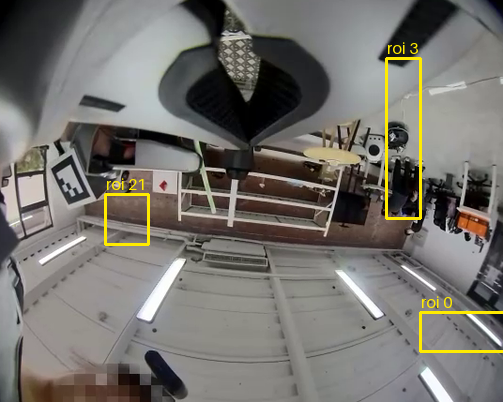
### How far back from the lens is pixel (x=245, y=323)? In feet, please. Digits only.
4.6

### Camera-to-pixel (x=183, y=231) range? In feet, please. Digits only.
10.2

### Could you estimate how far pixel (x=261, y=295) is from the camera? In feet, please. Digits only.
6.4

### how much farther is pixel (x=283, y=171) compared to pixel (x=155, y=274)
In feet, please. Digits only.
2.8

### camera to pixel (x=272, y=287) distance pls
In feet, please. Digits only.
6.9

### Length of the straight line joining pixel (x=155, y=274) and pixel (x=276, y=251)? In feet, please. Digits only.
8.8

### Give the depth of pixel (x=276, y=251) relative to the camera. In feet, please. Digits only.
11.1

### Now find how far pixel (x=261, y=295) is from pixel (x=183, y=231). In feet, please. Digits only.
7.4

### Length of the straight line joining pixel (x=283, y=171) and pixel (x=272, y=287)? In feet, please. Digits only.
7.2

